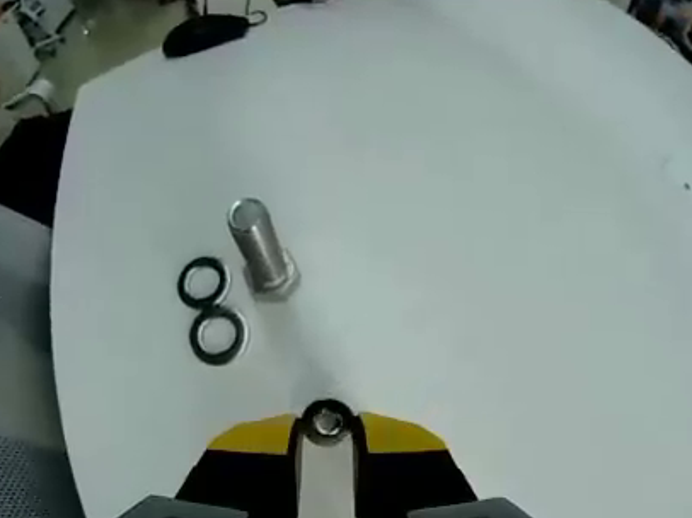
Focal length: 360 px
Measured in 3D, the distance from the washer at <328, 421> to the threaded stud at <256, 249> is 3.3 inches.
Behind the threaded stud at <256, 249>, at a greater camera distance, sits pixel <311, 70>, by 6.2 inches.
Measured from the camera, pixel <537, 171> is 9.9 inches away.
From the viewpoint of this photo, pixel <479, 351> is 7.4 inches away.
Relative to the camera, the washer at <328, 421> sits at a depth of 4.8 inches.
